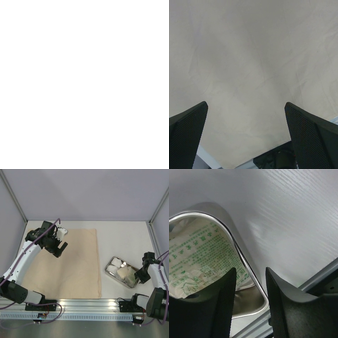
Q1. What's the spatial distance between the beige cloth seen at (x=244, y=52) and the surface at (x=261, y=111)?
(a) 16.6 centimeters (b) 5.6 centimeters (c) 9.6 centimeters (d) 3.2 centimeters
A1. a

Q2. From the camera, how far is the beige cloth seen at (x=244, y=52)?
(a) 51.5 centimeters (b) 33.1 centimeters (c) 21.2 centimeters (d) 13.6 centimeters
A2. b

Q3. Is the surface at (x=232, y=83) nearer than 50 centimeters to the camera or not?
(a) Yes (b) No
A3. a

Q4. What distance separates the surface at (x=261, y=111) from the camera?
(a) 19.3 centimeters (b) 38.5 centimeters
A4. b

Q5. please estimate depth for the surface at (x=280, y=87)
(a) 16.8 centimeters (b) 35.6 centimeters (c) 75.3 centimeters
A5. b

Q6. i need the depth for the surface at (x=181, y=10)
(a) 62.6 centimeters (b) 30.5 centimeters
A6. b

Q7. Report the depth value at the surface at (x=194, y=82).
(a) 36.8 centimeters (b) 20.0 centimeters (c) 67.8 centimeters (d) 124.9 centimeters
A7. a

Q8. is the surface at (x=187, y=48) further away than 20 centimeters from cam
(a) Yes (b) No
A8. a

